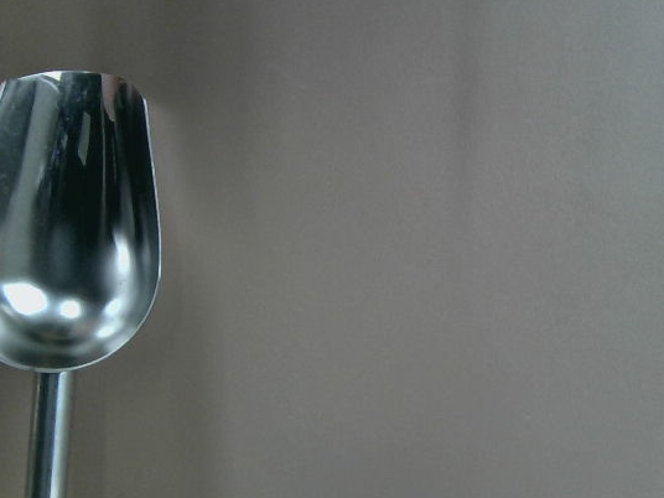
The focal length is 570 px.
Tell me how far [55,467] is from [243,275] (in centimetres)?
12.8

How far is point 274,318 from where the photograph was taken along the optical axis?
0.317 meters

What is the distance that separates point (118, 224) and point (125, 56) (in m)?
0.087

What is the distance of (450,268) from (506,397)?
84 millimetres

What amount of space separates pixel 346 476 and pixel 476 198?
17.6cm

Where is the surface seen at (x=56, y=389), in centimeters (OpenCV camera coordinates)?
(-13.0, 6.6, 27.3)

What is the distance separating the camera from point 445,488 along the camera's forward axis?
33.6 centimetres

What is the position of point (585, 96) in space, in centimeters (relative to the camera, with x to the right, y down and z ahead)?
(13.7, -8.3, 30.6)

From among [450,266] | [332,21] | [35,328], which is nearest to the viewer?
[35,328]

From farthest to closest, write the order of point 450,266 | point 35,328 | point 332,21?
point 450,266, point 332,21, point 35,328

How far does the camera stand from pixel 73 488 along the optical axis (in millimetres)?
327

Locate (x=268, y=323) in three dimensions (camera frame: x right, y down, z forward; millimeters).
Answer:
(-35, 41, 317)

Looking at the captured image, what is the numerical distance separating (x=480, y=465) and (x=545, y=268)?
122 millimetres

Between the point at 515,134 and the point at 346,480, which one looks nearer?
the point at 515,134

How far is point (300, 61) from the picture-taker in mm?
298

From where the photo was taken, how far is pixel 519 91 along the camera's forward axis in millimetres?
304

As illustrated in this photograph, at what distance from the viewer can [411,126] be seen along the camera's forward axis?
0.305 m

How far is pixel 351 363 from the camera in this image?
12.70 inches

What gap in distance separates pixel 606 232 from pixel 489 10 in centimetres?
13.7

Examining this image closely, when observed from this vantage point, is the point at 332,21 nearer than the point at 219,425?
Yes

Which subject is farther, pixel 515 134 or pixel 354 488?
pixel 354 488

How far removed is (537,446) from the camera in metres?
0.335

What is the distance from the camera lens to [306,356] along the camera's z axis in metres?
0.321
